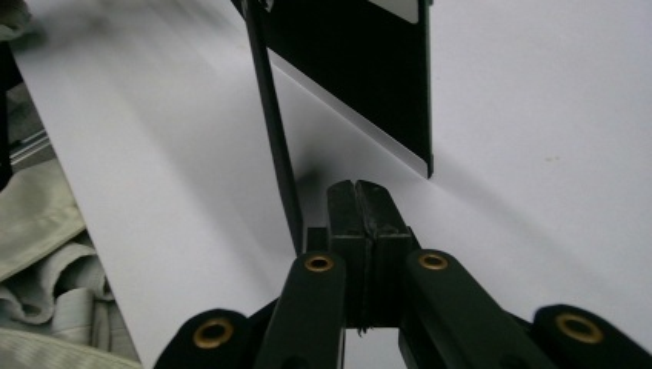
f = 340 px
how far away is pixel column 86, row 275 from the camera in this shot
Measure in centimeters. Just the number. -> 25.4
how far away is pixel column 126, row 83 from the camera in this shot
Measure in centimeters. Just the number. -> 27.9
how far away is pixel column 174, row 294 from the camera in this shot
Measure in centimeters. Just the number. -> 19.3
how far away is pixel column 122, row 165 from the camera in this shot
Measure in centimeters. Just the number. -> 24.1
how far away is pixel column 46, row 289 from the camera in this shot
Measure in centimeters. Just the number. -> 23.7
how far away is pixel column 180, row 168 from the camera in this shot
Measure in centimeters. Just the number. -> 23.3
